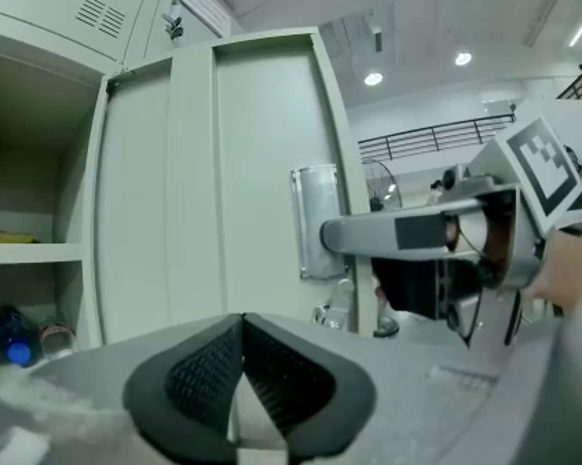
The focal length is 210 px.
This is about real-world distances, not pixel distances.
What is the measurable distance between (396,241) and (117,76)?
0.31 m

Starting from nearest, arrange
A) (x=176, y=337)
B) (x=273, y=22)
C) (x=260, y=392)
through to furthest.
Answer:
(x=176, y=337) < (x=260, y=392) < (x=273, y=22)

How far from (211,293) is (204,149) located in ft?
0.38

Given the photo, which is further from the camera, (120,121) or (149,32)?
(149,32)

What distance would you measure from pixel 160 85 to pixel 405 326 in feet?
7.69

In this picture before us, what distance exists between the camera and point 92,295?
0.14m

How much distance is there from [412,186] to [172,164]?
538.7cm

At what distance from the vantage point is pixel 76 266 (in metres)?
0.21

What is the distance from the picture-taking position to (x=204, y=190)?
15.2cm

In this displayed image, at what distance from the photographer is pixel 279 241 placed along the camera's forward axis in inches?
6.41

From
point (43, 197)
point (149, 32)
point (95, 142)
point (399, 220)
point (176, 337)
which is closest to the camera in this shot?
point (176, 337)

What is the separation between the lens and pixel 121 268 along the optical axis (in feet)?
0.51

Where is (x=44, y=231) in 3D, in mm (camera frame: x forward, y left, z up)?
(275, 565, -20)

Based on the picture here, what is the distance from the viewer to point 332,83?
0.16 meters

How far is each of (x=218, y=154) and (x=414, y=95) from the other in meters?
6.70

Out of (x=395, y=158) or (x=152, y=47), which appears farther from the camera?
(x=395, y=158)

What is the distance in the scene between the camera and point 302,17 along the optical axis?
99.4cm

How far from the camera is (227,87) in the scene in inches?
6.29

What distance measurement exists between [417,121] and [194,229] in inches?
252.95

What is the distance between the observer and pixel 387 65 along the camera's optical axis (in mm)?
4146

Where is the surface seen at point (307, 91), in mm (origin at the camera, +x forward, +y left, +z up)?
(164, -20, 124)

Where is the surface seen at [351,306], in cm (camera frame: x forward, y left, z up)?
(16.2, -4.8, -5.7)
